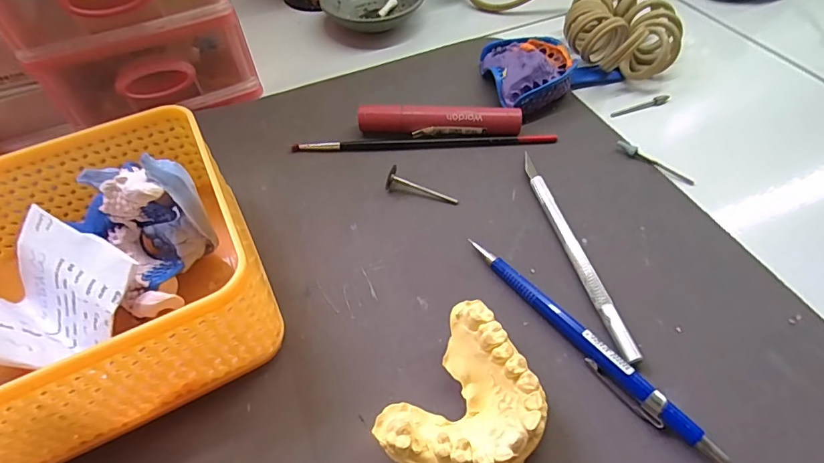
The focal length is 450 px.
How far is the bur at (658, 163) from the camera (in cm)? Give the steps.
Edges: (616, 143), (695, 182)
Real span parallel to the image plane ≈ 5.3 cm
Apparent span = √((695 - 616)² + (182 - 143)²) = 88 px
Depth = focal length × real span / apparent span = 450 × 5.3 / 88 = 27.1 cm
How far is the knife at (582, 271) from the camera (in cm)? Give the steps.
Edges: (523, 159), (636, 363)
Real span parallel to the image plane ≈ 12.4 cm
Apparent span = √((636 - 523)² + (363 - 159)²) = 233 px
Depth = focal length × real span / apparent span = 450 × 12.4 / 233 = 23.9 cm
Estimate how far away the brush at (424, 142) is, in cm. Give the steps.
Edges: (290, 148), (557, 140)
Real span parallel to the image plane ≈ 17.6 cm
Apparent span = √((557 - 290)² + (148 - 140)²) = 267 px
Depth = focal length × real span / apparent span = 450 × 17.6 / 267 = 29.7 cm
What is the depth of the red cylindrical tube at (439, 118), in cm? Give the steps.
Edges: (357, 119), (522, 121)
Real span parallel to the image plane ≈ 10.9 cm
Apparent span = √((522 - 357)² + (121 - 119)²) = 165 px
Depth = focal length × real span / apparent span = 450 × 10.9 / 165 = 29.7 cm
